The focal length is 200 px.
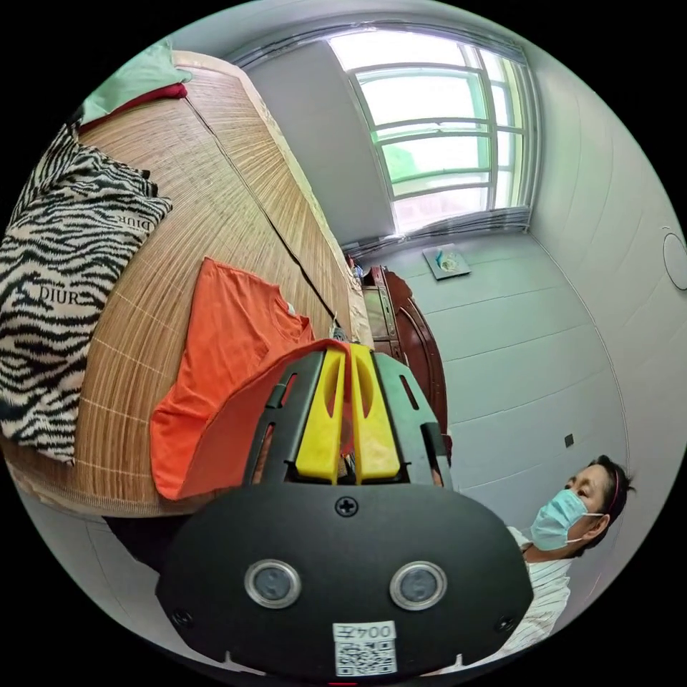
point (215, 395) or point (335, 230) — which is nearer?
point (215, 395)

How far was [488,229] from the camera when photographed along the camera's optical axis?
6.775ft

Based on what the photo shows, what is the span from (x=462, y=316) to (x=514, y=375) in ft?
2.654

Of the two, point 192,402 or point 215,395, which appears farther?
point 215,395

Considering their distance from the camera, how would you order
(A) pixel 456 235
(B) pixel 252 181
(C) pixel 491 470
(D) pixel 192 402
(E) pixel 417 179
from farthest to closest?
(A) pixel 456 235, (E) pixel 417 179, (C) pixel 491 470, (B) pixel 252 181, (D) pixel 192 402

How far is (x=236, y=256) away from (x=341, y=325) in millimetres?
815

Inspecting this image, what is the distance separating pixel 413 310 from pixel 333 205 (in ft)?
4.881

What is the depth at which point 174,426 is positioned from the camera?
205mm

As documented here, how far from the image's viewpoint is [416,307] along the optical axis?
2069 millimetres

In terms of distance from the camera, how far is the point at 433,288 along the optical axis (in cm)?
217.5

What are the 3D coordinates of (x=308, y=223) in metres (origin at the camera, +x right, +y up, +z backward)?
(-0.220, 0.726, -1.017)

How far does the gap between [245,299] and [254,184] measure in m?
0.468

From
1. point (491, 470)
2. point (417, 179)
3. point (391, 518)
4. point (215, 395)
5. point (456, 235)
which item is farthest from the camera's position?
point (456, 235)

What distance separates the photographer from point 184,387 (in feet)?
0.793

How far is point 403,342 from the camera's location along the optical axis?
189.8 centimetres

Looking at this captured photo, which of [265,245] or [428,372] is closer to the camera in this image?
[265,245]

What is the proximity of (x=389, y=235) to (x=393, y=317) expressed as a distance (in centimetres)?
122.5

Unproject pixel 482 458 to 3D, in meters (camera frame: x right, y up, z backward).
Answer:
(1.165, -0.925, -1.359)

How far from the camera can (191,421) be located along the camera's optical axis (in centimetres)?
23.5

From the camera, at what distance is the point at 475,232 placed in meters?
2.154

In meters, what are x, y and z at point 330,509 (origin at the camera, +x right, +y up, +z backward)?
(-0.004, -0.043, -0.045)

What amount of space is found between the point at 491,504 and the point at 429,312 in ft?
6.581

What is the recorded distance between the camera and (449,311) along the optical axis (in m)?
2.007
